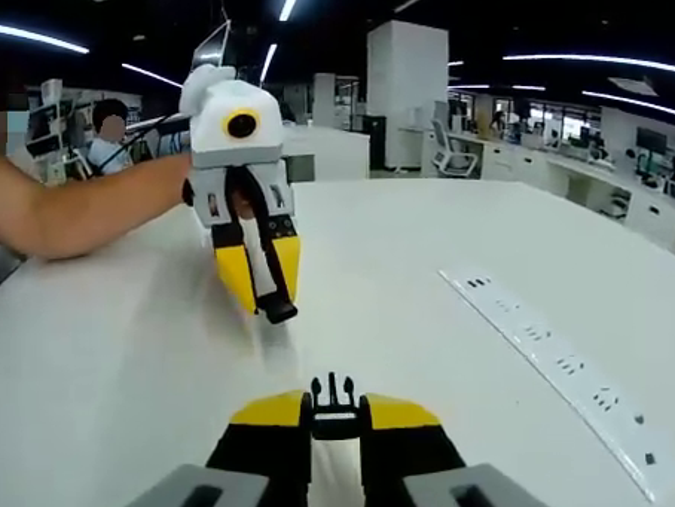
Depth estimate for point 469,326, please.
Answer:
226 mm
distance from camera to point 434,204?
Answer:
531 mm
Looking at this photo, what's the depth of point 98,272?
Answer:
292 mm
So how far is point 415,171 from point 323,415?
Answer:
4544 mm
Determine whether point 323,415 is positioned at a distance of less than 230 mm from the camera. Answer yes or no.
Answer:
yes
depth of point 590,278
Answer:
287 mm
